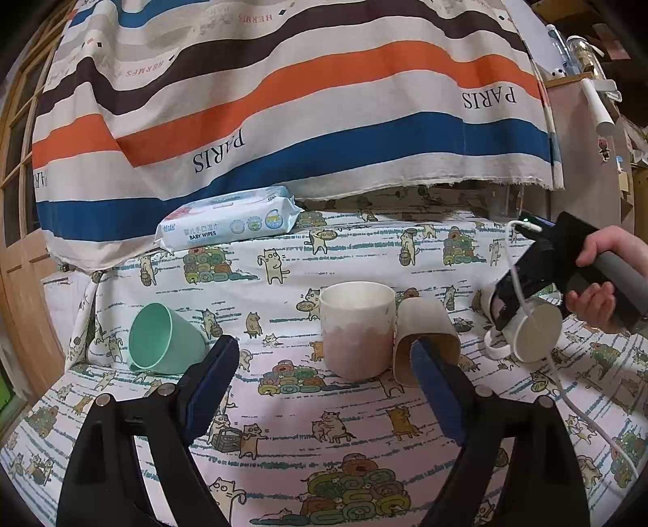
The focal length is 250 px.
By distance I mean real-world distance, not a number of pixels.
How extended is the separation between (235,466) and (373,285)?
24.2 centimetres

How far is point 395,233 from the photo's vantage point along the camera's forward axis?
347 mm

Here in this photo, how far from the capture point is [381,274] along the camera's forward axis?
1.162 ft

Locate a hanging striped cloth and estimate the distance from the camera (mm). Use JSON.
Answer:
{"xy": [284, 101], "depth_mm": 325}

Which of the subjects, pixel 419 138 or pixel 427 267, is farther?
pixel 427 267

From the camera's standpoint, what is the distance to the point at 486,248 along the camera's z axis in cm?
37.7

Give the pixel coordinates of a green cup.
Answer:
(166,339)

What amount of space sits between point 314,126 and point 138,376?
450mm

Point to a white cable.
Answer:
[570, 403]

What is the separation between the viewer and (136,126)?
263 mm

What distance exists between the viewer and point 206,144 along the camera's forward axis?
1.158ft

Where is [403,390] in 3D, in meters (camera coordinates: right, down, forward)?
(0.086, 0.126, 0.231)

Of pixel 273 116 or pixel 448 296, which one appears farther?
pixel 448 296

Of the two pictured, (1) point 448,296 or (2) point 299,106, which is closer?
(2) point 299,106

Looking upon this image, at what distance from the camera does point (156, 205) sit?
13.48 inches

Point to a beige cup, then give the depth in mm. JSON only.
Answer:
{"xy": [425, 324], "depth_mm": 231}

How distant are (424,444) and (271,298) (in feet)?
0.874

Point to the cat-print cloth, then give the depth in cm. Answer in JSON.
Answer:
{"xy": [284, 446], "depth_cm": 17.2}

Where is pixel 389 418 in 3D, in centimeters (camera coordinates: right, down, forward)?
(6.2, 13.6, 19.6)

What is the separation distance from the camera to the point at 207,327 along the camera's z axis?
339 millimetres

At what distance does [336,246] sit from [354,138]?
0.174 m

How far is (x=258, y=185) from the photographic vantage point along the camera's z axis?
0.391 m
